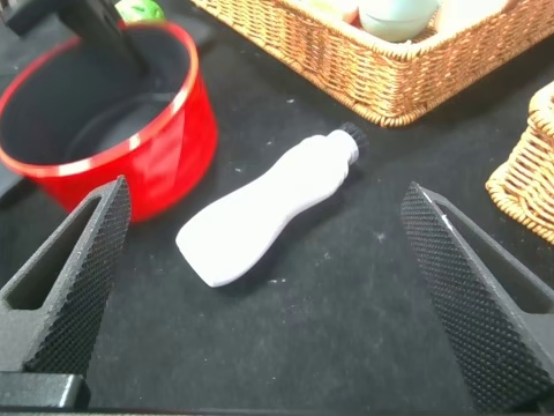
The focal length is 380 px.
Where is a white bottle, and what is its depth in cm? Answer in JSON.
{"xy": [225, 237], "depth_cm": 22.9}
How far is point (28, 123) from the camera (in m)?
0.300
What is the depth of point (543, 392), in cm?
6.7
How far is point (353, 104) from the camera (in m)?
0.316
